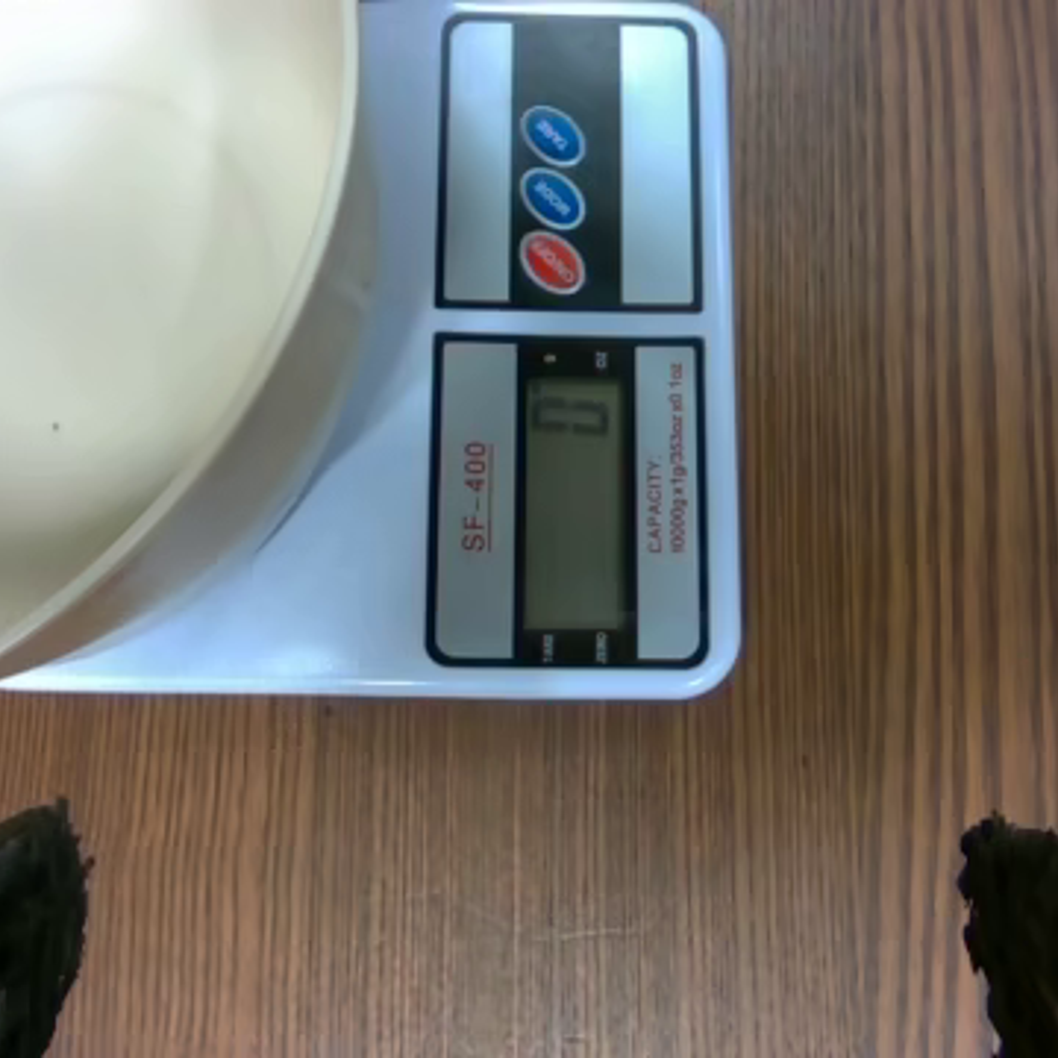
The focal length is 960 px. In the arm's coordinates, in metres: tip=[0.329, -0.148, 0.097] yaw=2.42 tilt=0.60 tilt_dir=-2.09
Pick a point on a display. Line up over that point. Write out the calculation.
Display: at (577, 407)
Spot straight below the gripper: (614, 760)
Offset right in the image ≈ -0.007 m
Offset up in the image ≈ 0.073 m
Image right, in the arm's axes = (cos(yaw), sin(yaw)) = (cos(2.42), sin(2.42)) = (-0.751, 0.661)
Image up, in the arm's axes = (-sin(yaw), cos(yaw)) = (-0.661, -0.751)
Move = offset right · image right + offset up · image up = -0.007 · (-0.751, 0.661) + 0.073 · (-0.661, -0.751) = (-0.043, -0.059) m
Goal = tip + move = (0.329, -0.148) + (-0.043, -0.059) = (0.286, -0.207) m
Length of the move = √((-0.043)² + (-0.059)²) = 0.073 m
Lined up already (within 0.02 m)? 0.073 ≥ 0.02, so no
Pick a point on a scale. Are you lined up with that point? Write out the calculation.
Scale: at (498, 559)
Spot straight below the gripper: (614, 760)
Offset right in the image ≈ -0.023 m
Offset up in the image ≈ 0.041 m
Image right, in the arm's axes = (cos(yaw), sin(yaw)) = (cos(2.42), sin(2.42)) = (-0.751, 0.661)
Image up, in the arm's axes = (-sin(yaw), cos(yaw)) = (-0.661, -0.751)
Move = offset right · image right + offset up · image up = -0.023 · (-0.751, 0.661) + 0.041 · (-0.661, -0.751) = (-0.010, -0.046) m
Goal = tip + move = (0.329, -0.148) + (-0.010, -0.046) = (0.319, -0.194) m
Length of the move = √((-0.010)² + (-0.046)²) = 0.047 m
Lined up (within 0.02 m)? 0.047 ≥ 0.02, so no
